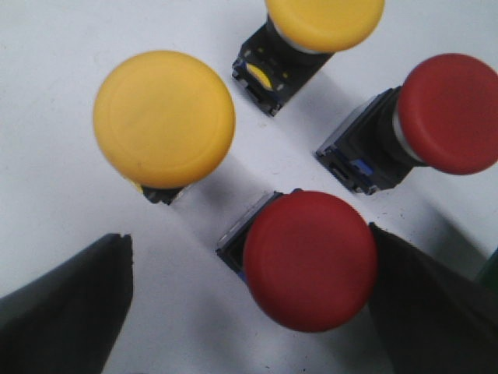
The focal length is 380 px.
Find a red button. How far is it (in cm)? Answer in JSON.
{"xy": [310, 261], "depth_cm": 10.4}
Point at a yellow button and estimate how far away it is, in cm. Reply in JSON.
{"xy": [164, 118], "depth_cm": 10.2}
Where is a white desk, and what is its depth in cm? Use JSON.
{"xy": [47, 93], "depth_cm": 17.1}
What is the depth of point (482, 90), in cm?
12.0
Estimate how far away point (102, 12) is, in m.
0.180
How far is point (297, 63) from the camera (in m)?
0.145
